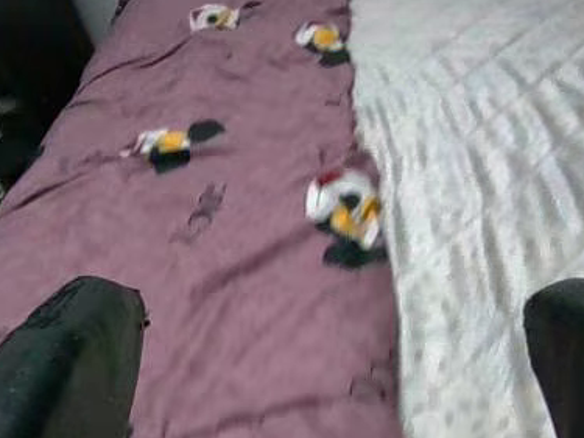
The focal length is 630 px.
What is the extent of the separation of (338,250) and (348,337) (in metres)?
0.11

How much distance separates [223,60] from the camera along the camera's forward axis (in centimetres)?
98.2

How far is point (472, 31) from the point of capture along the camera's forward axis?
2.898 feet

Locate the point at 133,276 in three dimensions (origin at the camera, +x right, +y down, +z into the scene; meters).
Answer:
(-0.143, 0.053, 0.569)

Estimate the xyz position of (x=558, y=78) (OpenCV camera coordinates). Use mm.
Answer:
(288, -151, 701)

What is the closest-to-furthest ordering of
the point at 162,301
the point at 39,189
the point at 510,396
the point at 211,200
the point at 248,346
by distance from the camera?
the point at 510,396, the point at 248,346, the point at 162,301, the point at 211,200, the point at 39,189

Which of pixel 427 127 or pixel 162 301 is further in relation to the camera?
pixel 427 127

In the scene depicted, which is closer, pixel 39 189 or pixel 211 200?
pixel 211 200

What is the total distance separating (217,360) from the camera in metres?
0.44

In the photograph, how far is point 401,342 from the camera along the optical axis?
446mm

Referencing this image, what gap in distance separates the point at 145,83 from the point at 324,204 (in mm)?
574

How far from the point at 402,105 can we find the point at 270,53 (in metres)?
0.27

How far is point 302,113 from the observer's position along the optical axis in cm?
76.9

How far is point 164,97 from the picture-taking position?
951 millimetres

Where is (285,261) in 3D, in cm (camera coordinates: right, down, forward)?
(-0.5, 3.5, 52.1)

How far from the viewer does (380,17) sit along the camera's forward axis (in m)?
1.04

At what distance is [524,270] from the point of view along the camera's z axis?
46.9cm

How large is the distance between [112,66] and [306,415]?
0.91 metres

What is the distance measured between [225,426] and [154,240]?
27.9cm

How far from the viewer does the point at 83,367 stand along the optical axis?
0.07 metres

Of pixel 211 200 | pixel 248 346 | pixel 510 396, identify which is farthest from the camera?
pixel 211 200

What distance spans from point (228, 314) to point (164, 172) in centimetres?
31.7

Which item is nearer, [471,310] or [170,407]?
[170,407]
